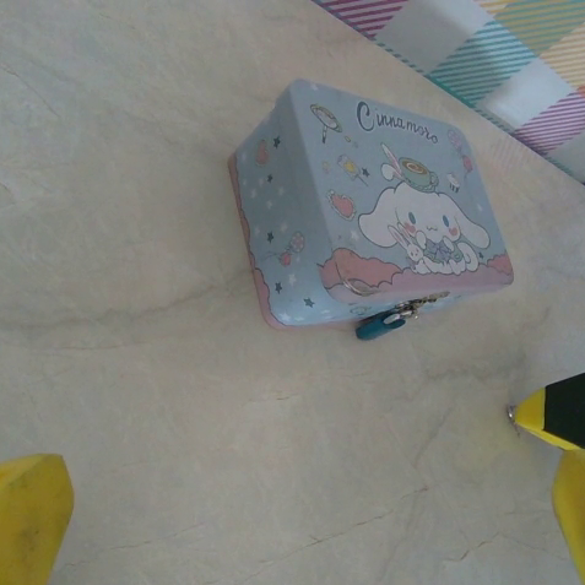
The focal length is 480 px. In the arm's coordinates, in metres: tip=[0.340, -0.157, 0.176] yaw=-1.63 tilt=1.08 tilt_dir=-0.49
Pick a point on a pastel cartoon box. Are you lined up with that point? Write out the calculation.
Pastel cartoon box: pixel (367, 217)
Where the gripper would land, going straight down: (83, 512)
Offset right in the image ≈ 0.098 m
Offset up in the image ≈ 0.146 m
Image right, in the arm's axes = (cos(yaw), sin(yaw)) = (cos(-1.63), sin(-1.63)) = (-0.059, -0.998)
Image up, in the arm's axes = (-sin(yaw), cos(yaw)) = (0.998, -0.059)
Move = offset right × image right + offset up × image up = 0.098 × (-0.059, -0.998) + 0.146 × (0.998, -0.059) = (0.140, -0.106) m
Goal = tip + move = (0.340, -0.157) + (0.140, -0.106) = (0.480, -0.263) m
Distance to move = √(0.140² + (-0.106)²) = 0.176 m
Lined up (within 0.02 m)? 0.176 ≥ 0.02, so no
